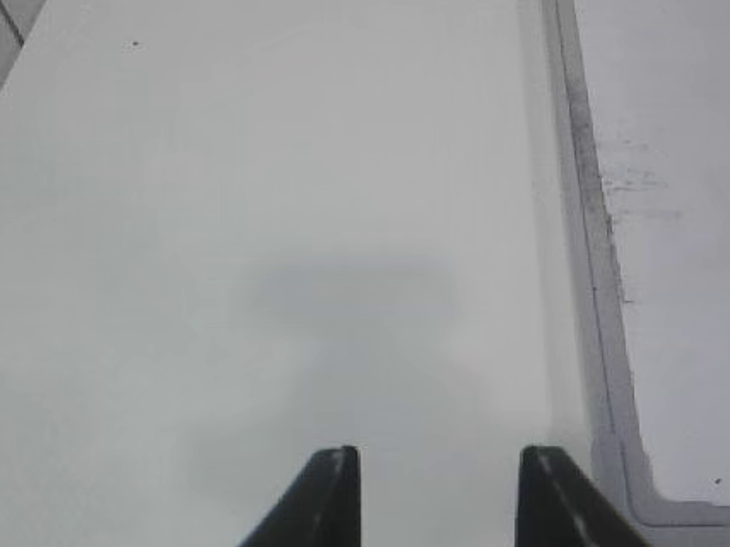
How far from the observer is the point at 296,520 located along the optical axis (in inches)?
3.72

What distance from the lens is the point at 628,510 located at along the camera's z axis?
12.03 inches

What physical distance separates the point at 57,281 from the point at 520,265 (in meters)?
0.23

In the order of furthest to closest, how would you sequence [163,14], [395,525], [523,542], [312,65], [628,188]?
[163,14] > [312,65] > [628,188] > [395,525] > [523,542]

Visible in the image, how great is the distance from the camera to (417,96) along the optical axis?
0.49 meters

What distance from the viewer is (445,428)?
0.35 metres

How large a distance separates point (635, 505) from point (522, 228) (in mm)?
152

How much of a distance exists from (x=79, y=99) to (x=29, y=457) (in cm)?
24.7

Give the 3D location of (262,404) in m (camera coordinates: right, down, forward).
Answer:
(-0.045, 0.058, 0.373)

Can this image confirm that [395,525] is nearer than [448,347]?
Yes

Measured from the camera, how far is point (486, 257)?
0.40 meters

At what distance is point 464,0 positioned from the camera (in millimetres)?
536

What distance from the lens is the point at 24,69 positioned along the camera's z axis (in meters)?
0.57

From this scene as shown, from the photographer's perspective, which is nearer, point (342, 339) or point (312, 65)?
point (342, 339)

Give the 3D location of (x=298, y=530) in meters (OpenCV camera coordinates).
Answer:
(-0.007, 0.028, 0.092)

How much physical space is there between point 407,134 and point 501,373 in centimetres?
16.4

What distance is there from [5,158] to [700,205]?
15.30 inches

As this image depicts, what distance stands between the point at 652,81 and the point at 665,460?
0.731ft

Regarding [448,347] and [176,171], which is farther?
[176,171]

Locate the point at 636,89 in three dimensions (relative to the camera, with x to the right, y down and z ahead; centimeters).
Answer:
(14.6, -9.9, 44.6)

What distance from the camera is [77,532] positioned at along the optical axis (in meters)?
0.35

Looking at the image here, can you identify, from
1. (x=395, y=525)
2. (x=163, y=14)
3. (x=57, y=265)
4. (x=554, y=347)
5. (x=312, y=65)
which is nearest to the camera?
(x=395, y=525)

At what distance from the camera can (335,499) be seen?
99 mm
